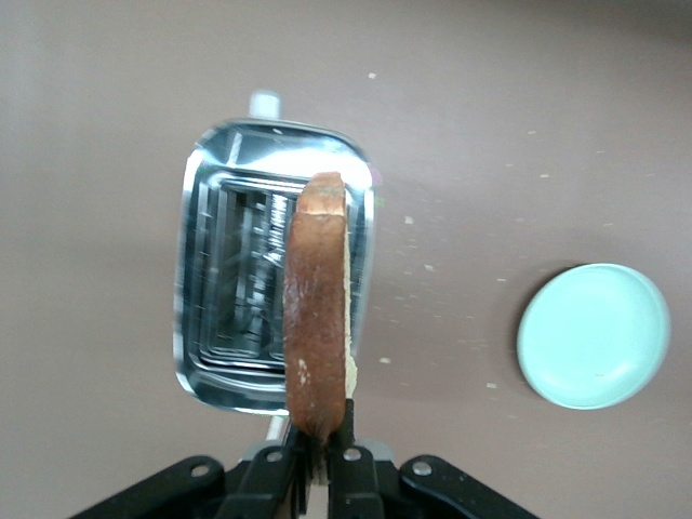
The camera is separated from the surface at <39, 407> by fifty-four centimetres.
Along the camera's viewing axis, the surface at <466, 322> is fifty-five centimetres out.
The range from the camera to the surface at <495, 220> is fifty-three centimetres.
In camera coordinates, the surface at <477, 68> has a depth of fifty centimetres.
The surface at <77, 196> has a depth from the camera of fifty centimetres.
